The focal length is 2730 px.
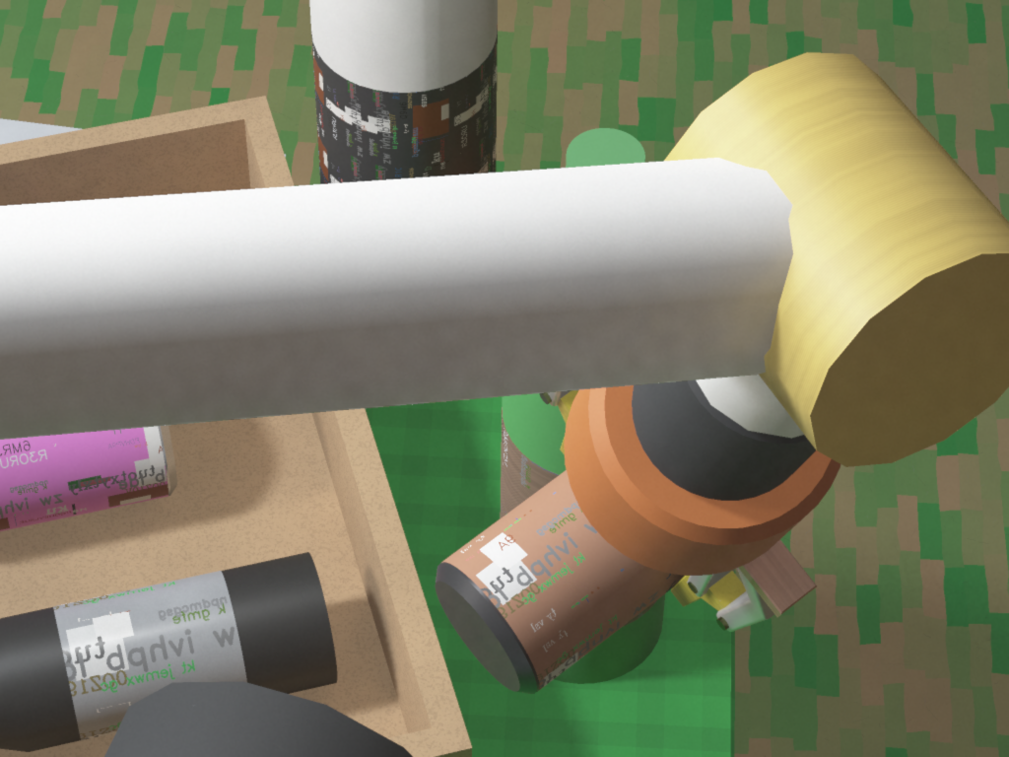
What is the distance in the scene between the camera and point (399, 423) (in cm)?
133.7

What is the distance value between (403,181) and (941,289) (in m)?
0.12

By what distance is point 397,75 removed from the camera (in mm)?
1256

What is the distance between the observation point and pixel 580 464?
0.80 m

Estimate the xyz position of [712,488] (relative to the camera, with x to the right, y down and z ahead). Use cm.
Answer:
(5.8, 3.1, 76.6)

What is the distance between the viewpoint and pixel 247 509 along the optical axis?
1.30m

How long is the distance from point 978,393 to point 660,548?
0.17 m

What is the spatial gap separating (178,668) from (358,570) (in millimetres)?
125

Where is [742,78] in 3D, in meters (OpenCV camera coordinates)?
(0.224, -0.282, 2.565)

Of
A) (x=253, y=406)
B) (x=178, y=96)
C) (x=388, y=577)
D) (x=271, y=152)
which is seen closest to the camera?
(x=253, y=406)

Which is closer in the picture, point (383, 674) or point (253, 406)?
point (253, 406)

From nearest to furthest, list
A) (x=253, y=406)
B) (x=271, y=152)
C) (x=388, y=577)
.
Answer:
(x=253, y=406) < (x=388, y=577) < (x=271, y=152)

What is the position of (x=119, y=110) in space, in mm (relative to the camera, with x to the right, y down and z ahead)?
(-357, -248, 2529)

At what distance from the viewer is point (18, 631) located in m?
1.18

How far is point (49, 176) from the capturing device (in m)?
1.36

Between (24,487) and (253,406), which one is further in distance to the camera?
(24,487)

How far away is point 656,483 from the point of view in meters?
0.78

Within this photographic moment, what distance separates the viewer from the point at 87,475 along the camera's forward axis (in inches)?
49.14

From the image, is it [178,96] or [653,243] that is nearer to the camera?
[653,243]

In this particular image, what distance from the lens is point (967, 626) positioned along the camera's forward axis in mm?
2164

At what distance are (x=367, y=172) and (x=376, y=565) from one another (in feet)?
0.69

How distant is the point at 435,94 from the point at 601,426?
51.2cm
